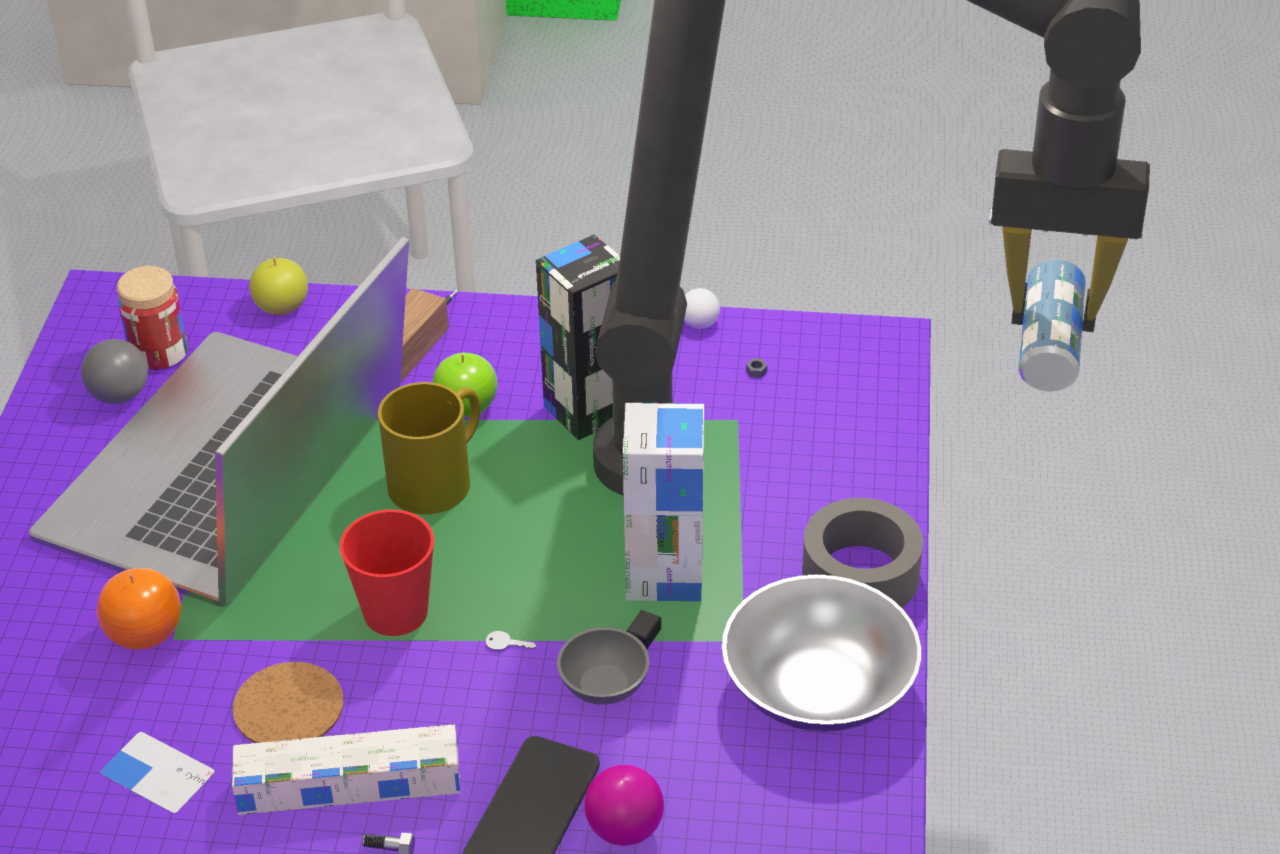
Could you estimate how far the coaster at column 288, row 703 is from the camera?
6.4 ft
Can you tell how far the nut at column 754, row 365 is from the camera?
7.5 ft
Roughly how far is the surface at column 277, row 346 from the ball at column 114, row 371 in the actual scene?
0.6 ft
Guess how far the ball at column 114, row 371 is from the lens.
7.3 ft
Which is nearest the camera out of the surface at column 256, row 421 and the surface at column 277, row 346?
the surface at column 256, row 421
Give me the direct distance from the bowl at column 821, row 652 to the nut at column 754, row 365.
1.3 ft
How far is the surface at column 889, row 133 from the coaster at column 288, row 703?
7.3 ft
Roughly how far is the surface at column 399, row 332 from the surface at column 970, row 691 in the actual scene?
3.6 ft
